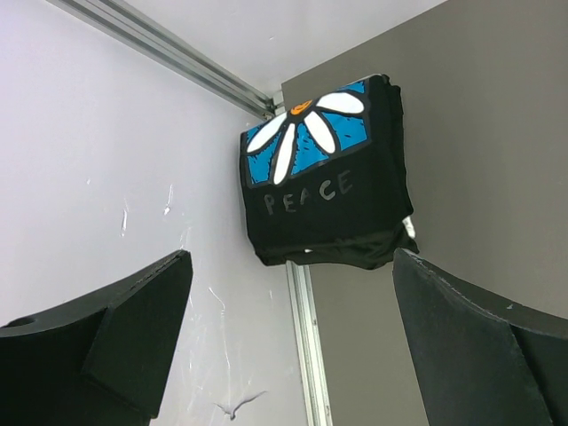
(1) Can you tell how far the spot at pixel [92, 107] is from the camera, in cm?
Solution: around 36.5 centimetres
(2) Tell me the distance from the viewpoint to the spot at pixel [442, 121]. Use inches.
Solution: around 17.4 inches
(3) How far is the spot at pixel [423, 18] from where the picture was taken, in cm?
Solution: around 47.0 centimetres
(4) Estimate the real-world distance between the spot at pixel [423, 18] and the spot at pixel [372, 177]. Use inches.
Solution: around 9.7 inches
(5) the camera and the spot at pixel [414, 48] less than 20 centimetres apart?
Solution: no
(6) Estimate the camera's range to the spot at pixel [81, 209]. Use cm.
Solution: around 33.2 centimetres
